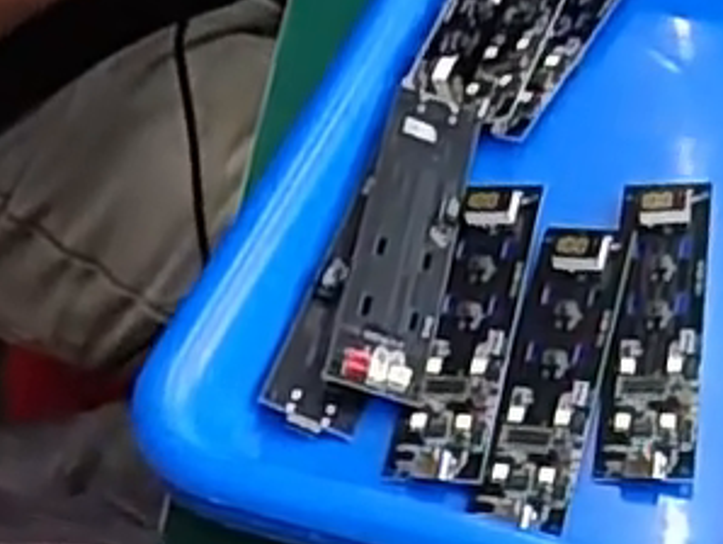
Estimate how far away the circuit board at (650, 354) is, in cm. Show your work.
Edges: (669, 183), (642, 486)
Actual size ≈ 7.4 cm
Size in pixels = √((669 - 642)² + (486 - 183)²) = 304 px
Focal length ≈ 1350 px
Depth = focal length × actual size / size in pixels = 1350 × 7.4 / 304 = 32.9 cm
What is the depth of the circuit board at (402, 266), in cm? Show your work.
Edges: (436, 99), (367, 395)
Actual size ≈ 7.6 cm
Size in pixels = √((436 - 367)² + (395 - 99)²) = 304 px
Depth = focal length × actual size / size in pixels = 1350 × 7.6 / 304 = 33.8 cm
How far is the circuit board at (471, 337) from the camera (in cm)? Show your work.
Edges: (517, 185), (428, 485)
Actual size ≈ 7.6 cm
Size in pixels = √((517 - 428)² + (485 - 185)²) = 313 px
Depth = focal length × actual size / size in pixels = 1350 × 7.6 / 313 = 32.8 cm
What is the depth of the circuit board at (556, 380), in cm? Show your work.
Edges: (593, 228), (515, 527)
Actual size ≈ 7.3 cm
Size in pixels = √((593 - 515)² + (527 - 228)²) = 309 px
Depth = focal length × actual size / size in pixels = 1350 × 7.3 / 309 = 31.9 cm
